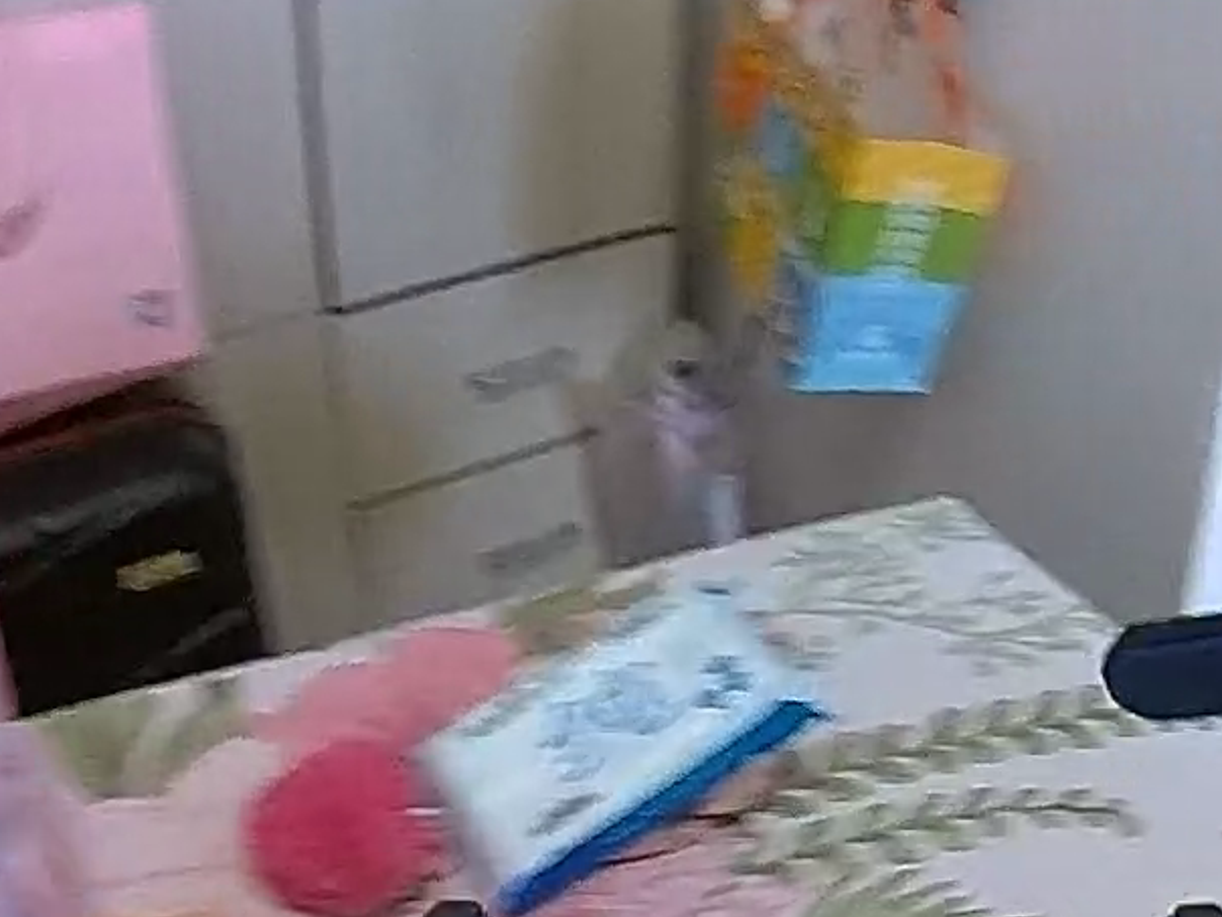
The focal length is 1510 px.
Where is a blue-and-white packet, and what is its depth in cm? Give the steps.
Position in the image: (626, 758)
Opposite edges: (456, 839), (768, 642)
Apparent size = √((768 − 456)² + (839 − 642)²) = 369 px
True size ≈ 11.6 cm
Distance = focal length × true size ÷ apparent size = 1510 × 11.6 ÷ 369 = 47.5 cm
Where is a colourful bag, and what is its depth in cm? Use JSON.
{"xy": [868, 262], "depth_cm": 97.4}
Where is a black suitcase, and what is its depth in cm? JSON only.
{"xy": [110, 545], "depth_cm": 91.1}
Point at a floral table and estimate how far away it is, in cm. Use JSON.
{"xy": [959, 871], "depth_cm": 47.5}
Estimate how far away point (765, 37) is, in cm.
103.2
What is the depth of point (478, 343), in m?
1.304
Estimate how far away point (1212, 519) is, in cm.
92.4
